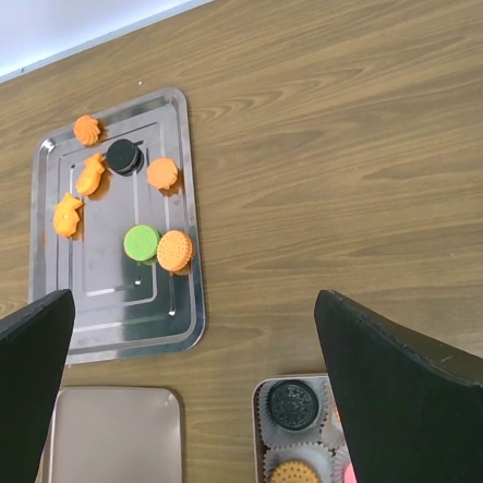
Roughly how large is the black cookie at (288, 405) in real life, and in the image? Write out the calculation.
Physical size ~ 4.9 cm
Edges: (267, 405), (318, 405)
Size in pixels = 318 - 267 = 51 px
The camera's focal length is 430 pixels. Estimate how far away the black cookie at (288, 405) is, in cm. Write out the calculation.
Depth = focal length * physical size / size in pixels = 430 * 4.9 / 51 = 41.3 cm
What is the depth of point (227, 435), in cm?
44.6
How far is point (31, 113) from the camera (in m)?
0.697
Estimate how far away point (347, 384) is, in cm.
12.2
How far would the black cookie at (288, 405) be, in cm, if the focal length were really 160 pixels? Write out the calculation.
Depth = focal length * physical size / size in pixels = 160 * 4.9 / 51 = 15.4 cm
